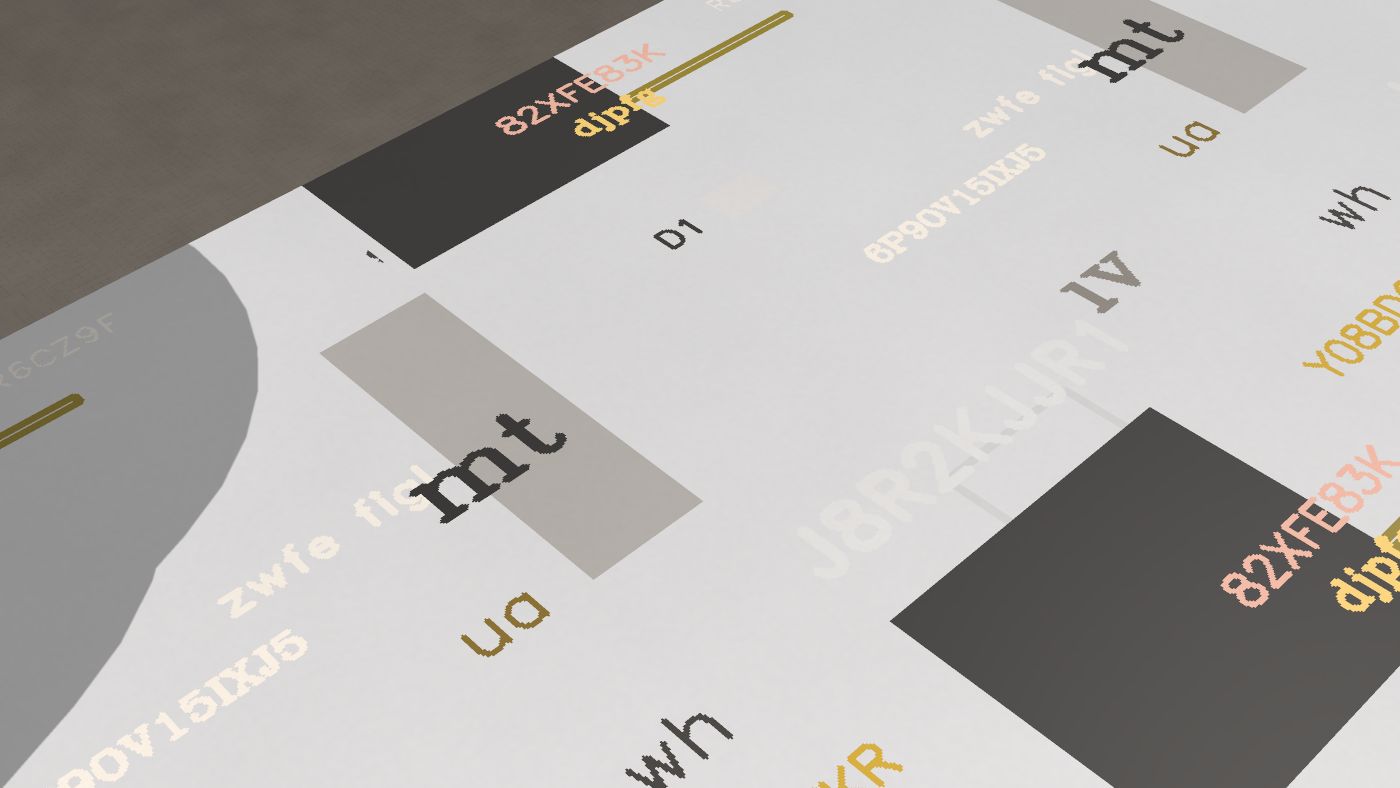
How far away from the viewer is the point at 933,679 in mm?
143

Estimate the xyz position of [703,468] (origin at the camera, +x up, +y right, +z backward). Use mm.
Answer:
(-7, 0, -162)

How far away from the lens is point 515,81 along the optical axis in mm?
211

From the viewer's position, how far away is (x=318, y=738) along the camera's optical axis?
141mm

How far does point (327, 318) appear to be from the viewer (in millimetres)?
179

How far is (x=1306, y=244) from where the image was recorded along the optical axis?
7.23 inches

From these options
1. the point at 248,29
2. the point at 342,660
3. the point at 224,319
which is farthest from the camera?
the point at 248,29

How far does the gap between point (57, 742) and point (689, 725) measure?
0.170ft

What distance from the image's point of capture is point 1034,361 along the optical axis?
171mm

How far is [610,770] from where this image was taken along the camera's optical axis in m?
0.138

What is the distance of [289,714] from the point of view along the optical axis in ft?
0.467

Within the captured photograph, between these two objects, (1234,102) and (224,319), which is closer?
(224,319)

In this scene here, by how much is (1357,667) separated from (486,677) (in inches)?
2.87

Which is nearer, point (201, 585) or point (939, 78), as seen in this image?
point (201, 585)

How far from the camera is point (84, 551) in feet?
0.513

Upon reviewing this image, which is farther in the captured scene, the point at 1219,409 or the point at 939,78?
the point at 939,78

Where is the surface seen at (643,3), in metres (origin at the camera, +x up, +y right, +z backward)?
(0.425, -0.061, -1.866)

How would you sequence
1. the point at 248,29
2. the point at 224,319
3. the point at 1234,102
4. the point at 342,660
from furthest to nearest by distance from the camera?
the point at 248,29 → the point at 1234,102 → the point at 224,319 → the point at 342,660

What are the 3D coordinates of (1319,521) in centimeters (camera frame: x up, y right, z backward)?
(-1.2, 5.6, -15.5)

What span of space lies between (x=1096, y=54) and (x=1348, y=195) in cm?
3.7

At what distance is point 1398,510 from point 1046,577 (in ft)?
0.110

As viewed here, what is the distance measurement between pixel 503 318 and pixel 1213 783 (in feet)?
0.276

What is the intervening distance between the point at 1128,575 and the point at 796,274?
1.99 inches
